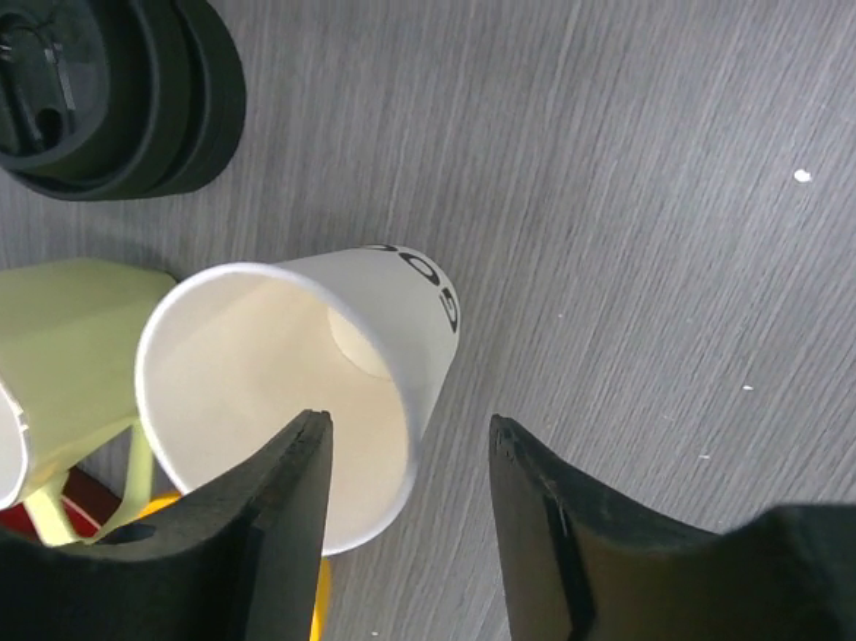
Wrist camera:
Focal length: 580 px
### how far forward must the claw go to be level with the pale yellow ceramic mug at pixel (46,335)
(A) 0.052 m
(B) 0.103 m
A

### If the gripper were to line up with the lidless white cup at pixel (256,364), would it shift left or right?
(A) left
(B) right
A

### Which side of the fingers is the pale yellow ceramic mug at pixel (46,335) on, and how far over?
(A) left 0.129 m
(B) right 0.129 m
A

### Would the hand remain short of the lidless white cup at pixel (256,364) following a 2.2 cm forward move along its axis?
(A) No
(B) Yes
B

